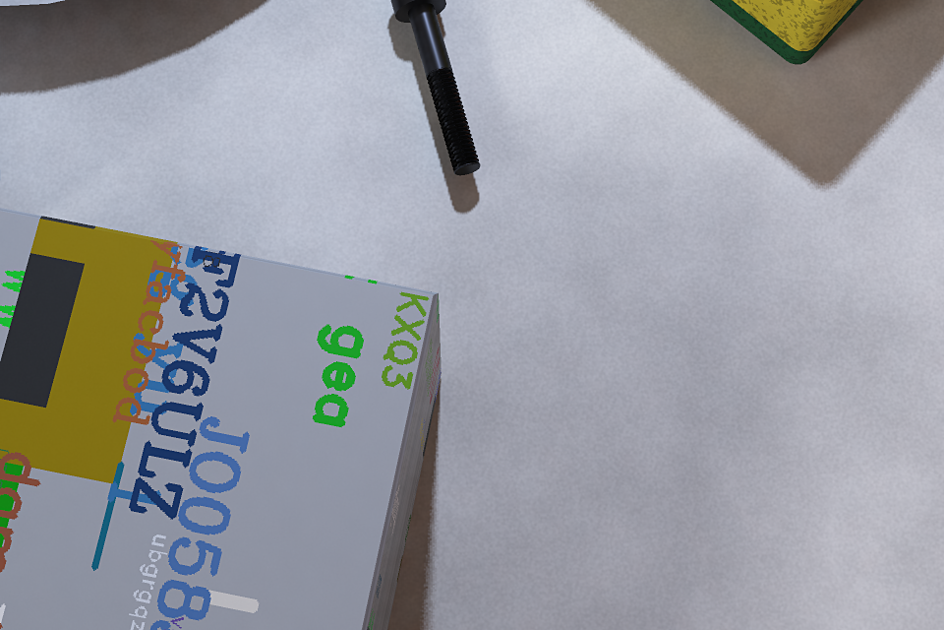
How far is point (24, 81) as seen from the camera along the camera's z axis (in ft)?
1.290

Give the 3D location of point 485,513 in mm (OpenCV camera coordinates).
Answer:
(3, 40, 369)

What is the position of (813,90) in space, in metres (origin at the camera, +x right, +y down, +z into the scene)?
(0.074, -0.049, 0.394)

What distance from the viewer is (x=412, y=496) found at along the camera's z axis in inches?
14.12

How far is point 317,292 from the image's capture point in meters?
0.317

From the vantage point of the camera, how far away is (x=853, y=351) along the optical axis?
1.242 ft

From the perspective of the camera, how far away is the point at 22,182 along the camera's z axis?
38.7 centimetres

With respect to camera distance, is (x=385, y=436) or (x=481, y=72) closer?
(x=385, y=436)

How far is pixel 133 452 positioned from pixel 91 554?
0.018 meters

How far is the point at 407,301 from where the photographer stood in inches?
12.48

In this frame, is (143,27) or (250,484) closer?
(250,484)

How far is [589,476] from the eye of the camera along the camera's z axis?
0.371 m

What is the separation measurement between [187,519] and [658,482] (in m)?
0.107

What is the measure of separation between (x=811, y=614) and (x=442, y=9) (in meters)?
0.149

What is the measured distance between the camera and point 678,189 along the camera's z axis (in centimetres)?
38.8

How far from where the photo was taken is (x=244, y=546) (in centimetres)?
30.5

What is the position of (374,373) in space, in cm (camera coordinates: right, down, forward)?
(-1.7, 1.0, 31.3)

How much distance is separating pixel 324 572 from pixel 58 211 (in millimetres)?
121

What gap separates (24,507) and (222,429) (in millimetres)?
36

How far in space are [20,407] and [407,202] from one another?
106mm
